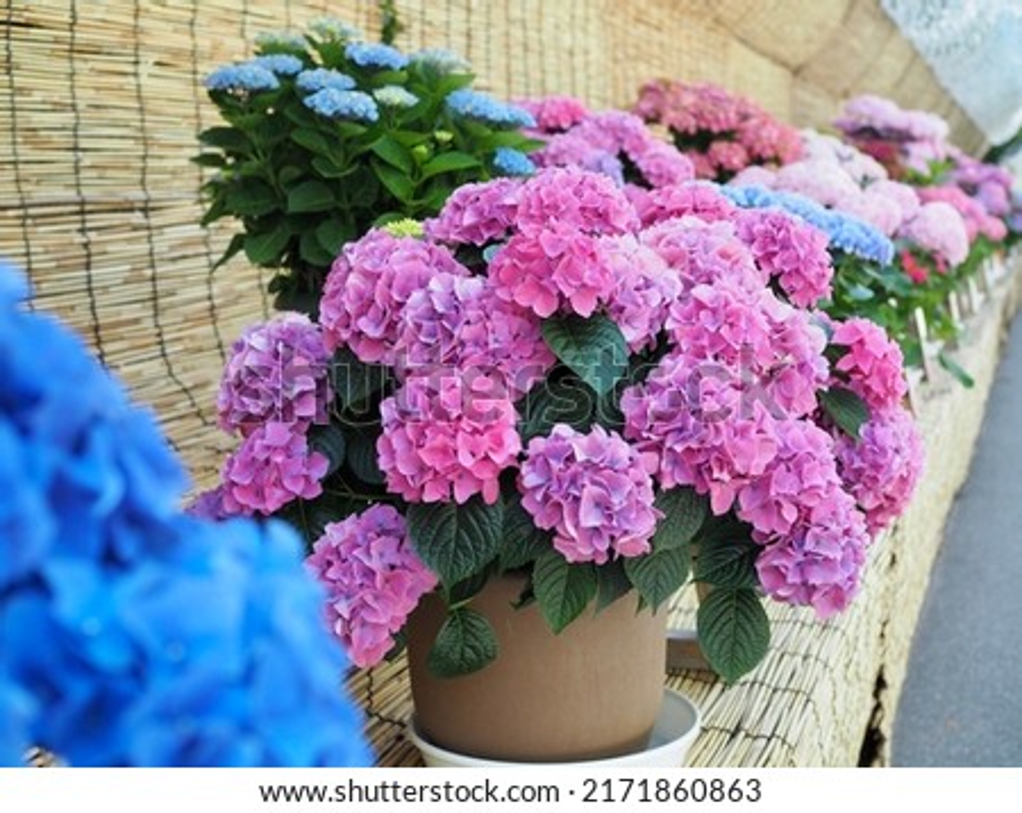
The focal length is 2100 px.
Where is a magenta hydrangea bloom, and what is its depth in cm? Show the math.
Location: (369, 580)
Endpoints: (369, 509), (369, 666)
Apparent span = 666 - 509 = 157 px
Real span ≈ 10.9 cm
Depth = focal length * real span / apparent span = 2100 * 10.9 / 157 = 145.8 cm
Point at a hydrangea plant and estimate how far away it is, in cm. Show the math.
Location: (582, 414)
Endpoints: (235, 421), (902, 407)
Apparent span = sqrt((902 - 235)^2 + (421 - 407)^2) = 667 px
Real span ≈ 46.5 cm
Depth = focal length * real span / apparent span = 2100 * 46.5 / 667 = 146.4 cm
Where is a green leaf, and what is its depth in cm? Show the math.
Location: (457, 537)
Endpoints: (412, 539), (500, 532)
Apparent span = sqrt((500 - 412)^2 + (539 - 532)^2) = 88 px
Real span ≈ 6.0 cm
Depth = focal length * real span / apparent span = 2100 * 6.0 / 88 = 143.2 cm
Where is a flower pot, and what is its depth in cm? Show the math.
Location: (543, 682)
Endpoints: (412, 689), (662, 677)
Apparent span = sqrt((662 - 412)^2 + (689 - 677)^2) = 250 px
Real span ≈ 18.3 cm
Depth = focal length * real span / apparent span = 2100 * 18.3 / 250 = 153.7 cm
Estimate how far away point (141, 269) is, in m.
2.276
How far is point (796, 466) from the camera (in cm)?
147.0
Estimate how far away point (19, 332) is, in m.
0.806
